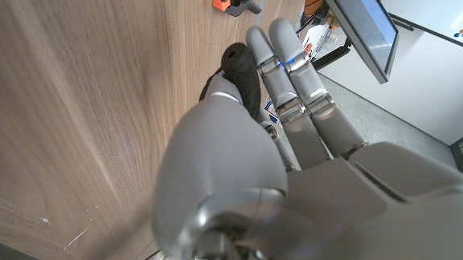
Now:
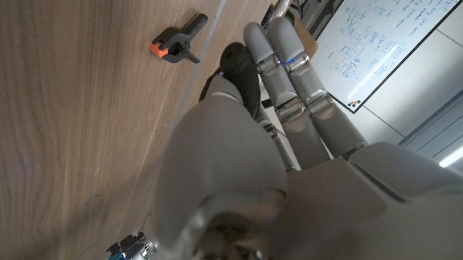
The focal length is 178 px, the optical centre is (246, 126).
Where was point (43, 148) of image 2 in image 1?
[147, 117]
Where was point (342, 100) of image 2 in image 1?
[443, 31]
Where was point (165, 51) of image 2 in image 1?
[228, 2]
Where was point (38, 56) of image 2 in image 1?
[128, 28]
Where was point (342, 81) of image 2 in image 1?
[443, 2]
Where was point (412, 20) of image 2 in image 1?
out of view
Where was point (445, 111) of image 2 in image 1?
out of view
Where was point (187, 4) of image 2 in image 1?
out of view
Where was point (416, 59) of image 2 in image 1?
out of view
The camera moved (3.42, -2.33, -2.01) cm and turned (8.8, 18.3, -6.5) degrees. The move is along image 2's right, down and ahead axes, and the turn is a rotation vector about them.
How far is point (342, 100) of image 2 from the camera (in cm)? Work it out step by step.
In image 1: (443, 31)
Lens distortion: small, but non-square pixels can throw off triangulation
Estimated depth ≈ 198.3 cm
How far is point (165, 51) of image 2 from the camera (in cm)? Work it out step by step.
In image 1: (228, 2)
Lens distortion: small, but non-square pixels can throw off triangulation
Estimated depth ≈ 28.9 cm
